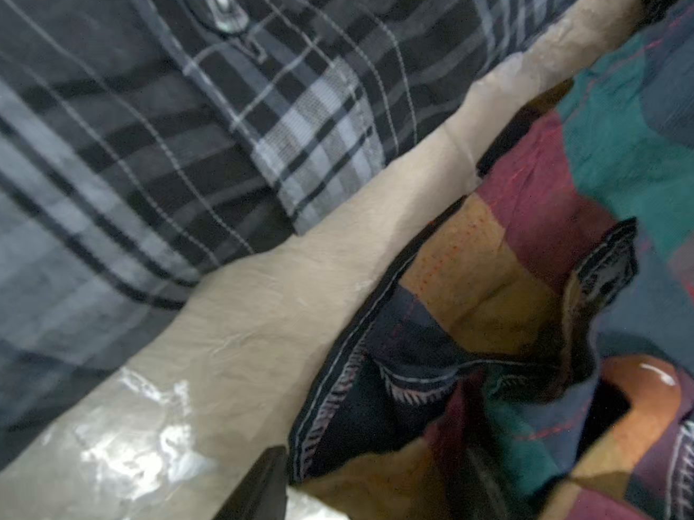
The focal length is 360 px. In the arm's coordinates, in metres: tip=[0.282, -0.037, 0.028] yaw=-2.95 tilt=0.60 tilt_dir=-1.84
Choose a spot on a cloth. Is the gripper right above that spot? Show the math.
Cloth: at (663, 358)
Going straight down, the gripper lands at: (369, 470)
Gap right in the image ≈ 0.098 m
Gap up in the image ≈ 0.023 m
Image right, in the arm's axes = (cos(yaw), sin(yaw)) = (cos(-2.95), sin(-2.95)) = (-0.982, -0.190)
Image up, in the arm's axes = (-sin(yaw), cos(yaw)) = (0.190, -0.982)
Move = gap right * image right + gap up * image up = 0.098 * (-0.982, -0.190) + 0.023 * (0.190, -0.982) = (-0.092, -0.041) m
New position = tip + move = (0.282, -0.037) + (-0.092, -0.041) = (0.190, -0.078) m
Distance to move = sqrt((-0.092)^2 + (-0.041)^2) = 0.101 m
Lined up (within 0.02 m)? 0.101 >= 0.02, so no
